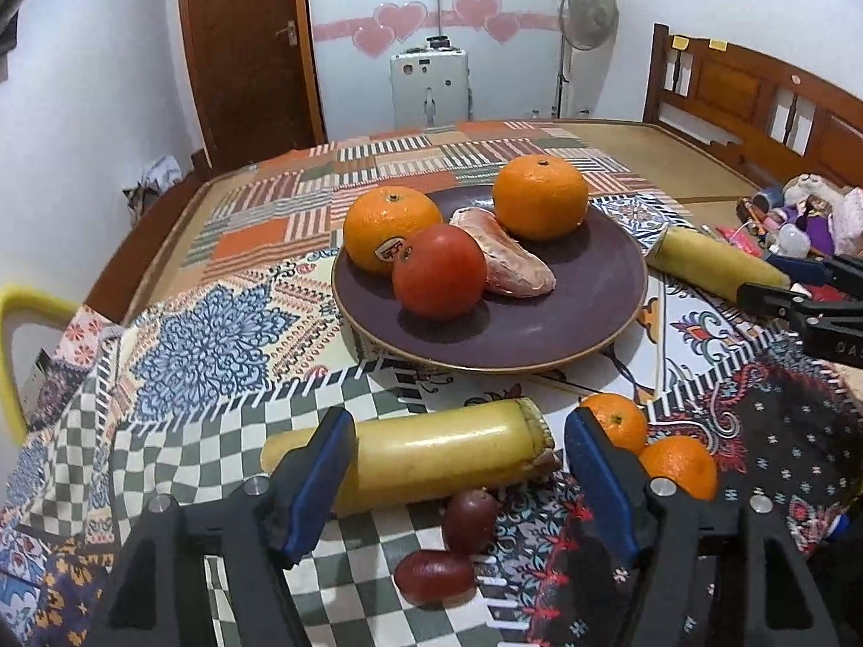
### gripper aperture needed for the red tomato?
1.8 inches.

### Can you tell how far the dark fruit @ (472, 513) is from the camera?
4.4 inches.

